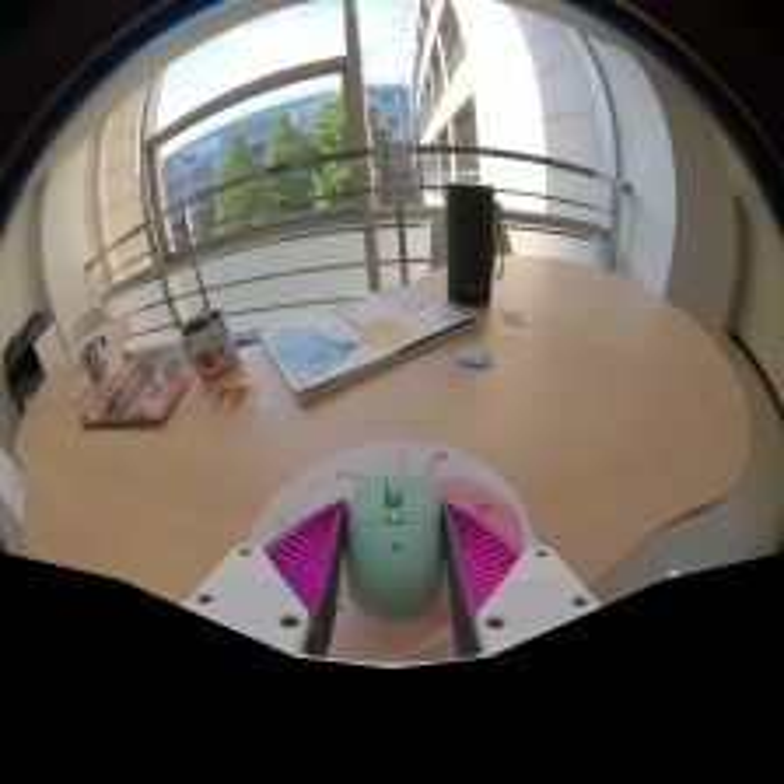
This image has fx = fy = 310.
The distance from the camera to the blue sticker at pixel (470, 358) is 0.384 m.
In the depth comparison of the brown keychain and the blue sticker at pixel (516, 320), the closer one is the brown keychain.
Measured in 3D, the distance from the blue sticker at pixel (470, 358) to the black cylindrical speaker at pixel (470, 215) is 0.229 m.
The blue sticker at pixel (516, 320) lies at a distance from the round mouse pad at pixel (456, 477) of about 0.320 m.
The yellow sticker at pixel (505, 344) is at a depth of 0.405 m.
